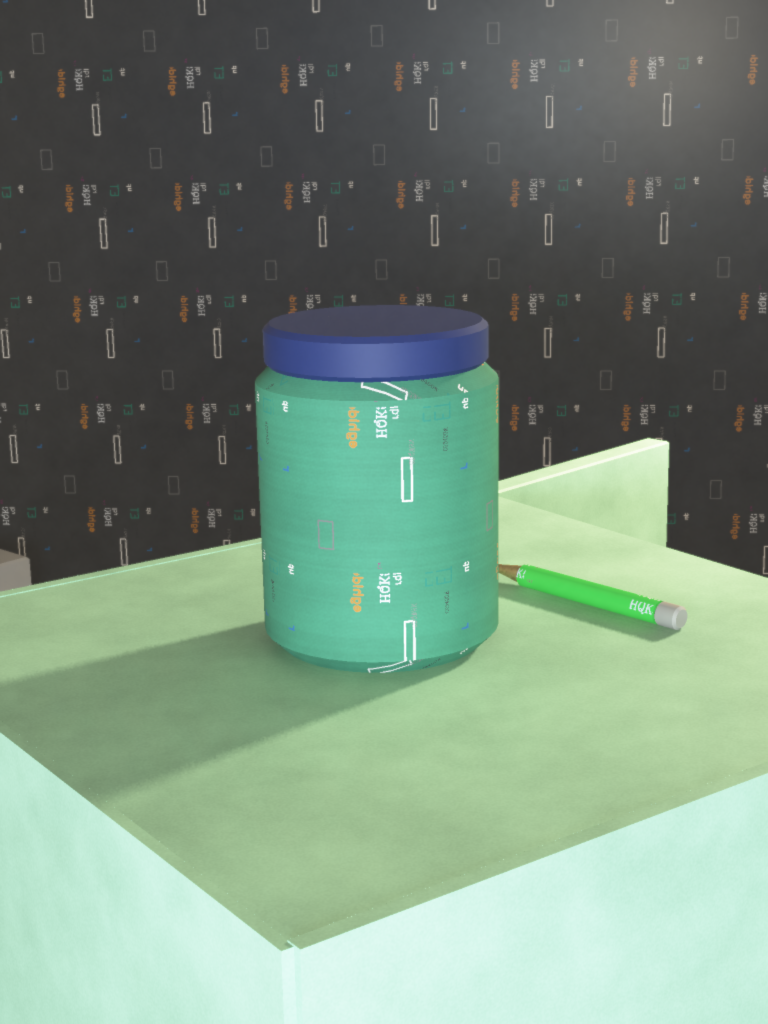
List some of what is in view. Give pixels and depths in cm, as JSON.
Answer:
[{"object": "pen", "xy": [597, 595], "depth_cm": 60.9}]

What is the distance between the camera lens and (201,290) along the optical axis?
299.4 cm

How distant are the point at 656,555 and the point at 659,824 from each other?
0.814 feet

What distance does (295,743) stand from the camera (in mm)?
495

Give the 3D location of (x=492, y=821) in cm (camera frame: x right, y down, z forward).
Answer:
(3.0, 8.4, 44.1)

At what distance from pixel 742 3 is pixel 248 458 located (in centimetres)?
119.6

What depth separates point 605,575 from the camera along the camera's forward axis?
65.3 cm

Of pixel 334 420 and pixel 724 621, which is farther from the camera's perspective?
pixel 724 621

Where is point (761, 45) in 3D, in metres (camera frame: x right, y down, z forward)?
(0.646, -0.799, 2.777)

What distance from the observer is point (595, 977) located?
44.1 cm

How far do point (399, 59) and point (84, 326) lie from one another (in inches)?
30.01

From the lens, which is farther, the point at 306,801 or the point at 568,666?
the point at 568,666

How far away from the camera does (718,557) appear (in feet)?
9.91

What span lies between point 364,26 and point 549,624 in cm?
241.5

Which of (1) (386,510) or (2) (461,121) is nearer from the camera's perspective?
(1) (386,510)

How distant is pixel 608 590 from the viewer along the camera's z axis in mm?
607

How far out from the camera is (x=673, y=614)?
0.58 meters

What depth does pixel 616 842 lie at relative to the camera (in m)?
0.43
